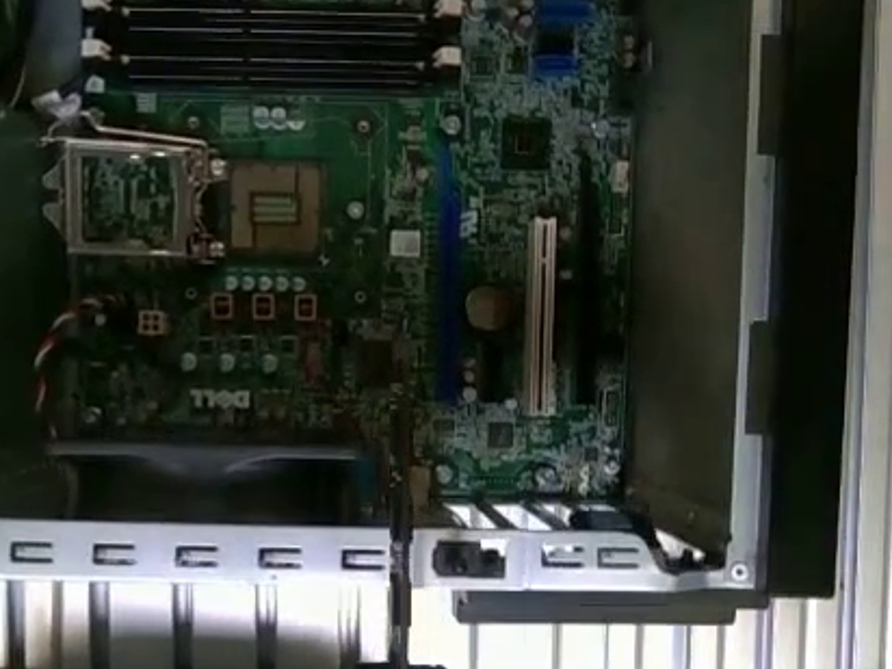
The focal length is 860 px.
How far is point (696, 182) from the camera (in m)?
0.295
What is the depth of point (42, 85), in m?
0.379
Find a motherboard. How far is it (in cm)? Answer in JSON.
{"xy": [345, 189], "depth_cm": 37.9}
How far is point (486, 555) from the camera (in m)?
0.229
